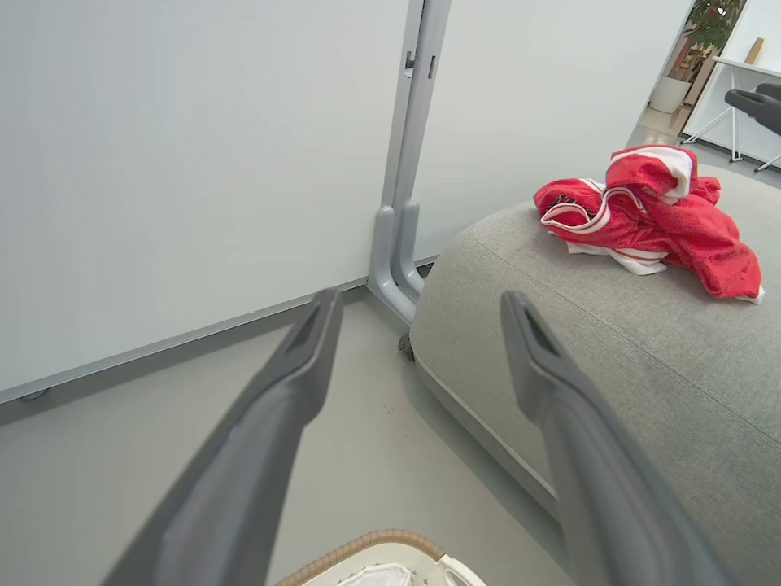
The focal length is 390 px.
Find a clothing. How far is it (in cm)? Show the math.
Pixel: (643, 218)
Opposite edges: (640, 274), (677, 148)
Apparent size = √((677 − 640)² + (274 − 148)²) = 131 px
Real size ≈ 13.8 cm
Distance = focal length × real size / apparent size = 390 × 13.8 / 131 = 41.1 cm
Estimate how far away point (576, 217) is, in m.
0.457
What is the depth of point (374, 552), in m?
0.400
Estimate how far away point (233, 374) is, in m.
0.682
